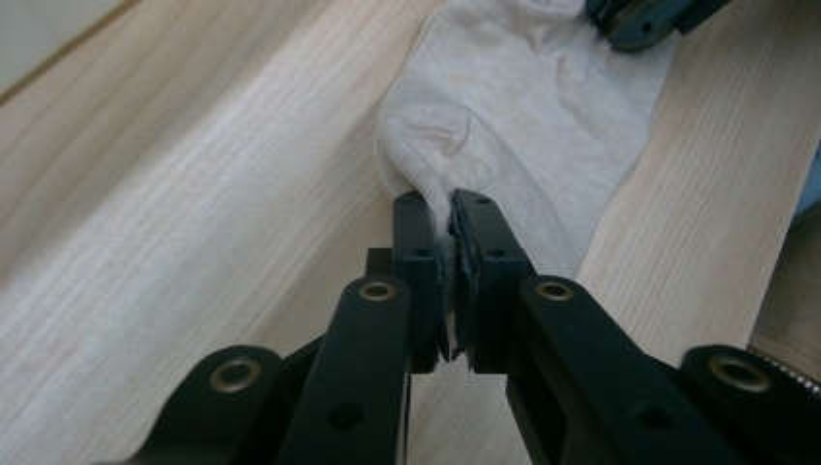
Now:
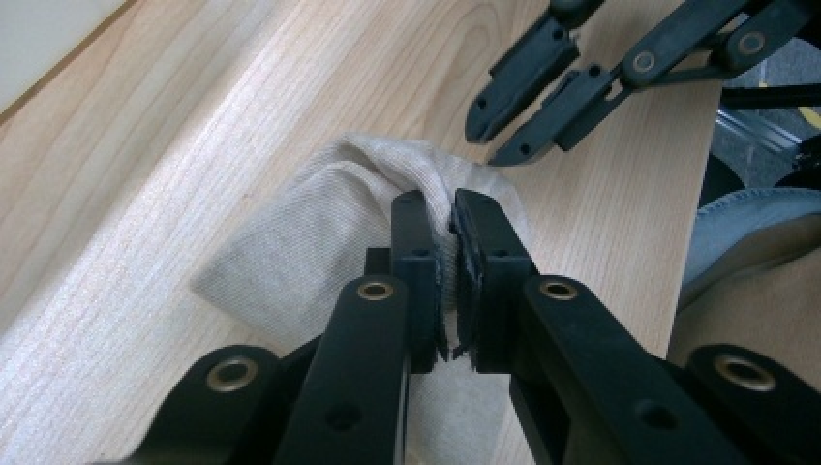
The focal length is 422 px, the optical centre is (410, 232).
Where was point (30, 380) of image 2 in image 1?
[240, 131]
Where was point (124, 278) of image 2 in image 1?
[314, 68]
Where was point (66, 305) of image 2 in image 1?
[269, 80]
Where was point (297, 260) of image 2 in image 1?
[461, 74]
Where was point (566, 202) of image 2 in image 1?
[699, 79]
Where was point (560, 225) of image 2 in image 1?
[692, 98]
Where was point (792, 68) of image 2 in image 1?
out of view
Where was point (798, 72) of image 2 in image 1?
out of view
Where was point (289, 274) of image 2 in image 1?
[453, 84]
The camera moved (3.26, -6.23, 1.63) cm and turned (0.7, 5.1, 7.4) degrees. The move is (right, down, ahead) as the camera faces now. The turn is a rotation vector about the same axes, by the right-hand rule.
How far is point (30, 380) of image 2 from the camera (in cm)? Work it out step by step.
Same point in image 1: (240, 131)
Lens distortion: small
With the camera's turn undone = (240, 131) rotated by (-0.7, -5.1, -7.4) degrees = (183, 158)
Disparity in y = 158 - 380 = -222 px
Pixels from centre = 158 - 232 = -74 px
Depth = (focal length * move down - pixels from centre * move ahead) / disparity = (422 * (-6.23) - (-74) * 1.63) / (-222) = (-2629.06 - (-120.62)) / (-222) = -2508.44 / (-222) = 11.3 cm
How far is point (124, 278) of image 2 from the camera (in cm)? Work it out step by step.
Same point in image 1: (314, 68)
Lens distortion: small
With the camera's turn undone = (314, 68) rotated by (-0.7, -5.1, -7.4) degrees = (253, 86)
Disparity in y = 86 - 278 = -192 px
Pixels from centre = 86 - 232 = -146 px
Depth = (focal length * move down - pixels from centre * move ahead) / disparity = (422 * (-6.23) - (-146) * 1.63) / (-192) = (-2629.06 - (-237.98)) / (-192) = -2391.08 / (-192) = 12.5 cm
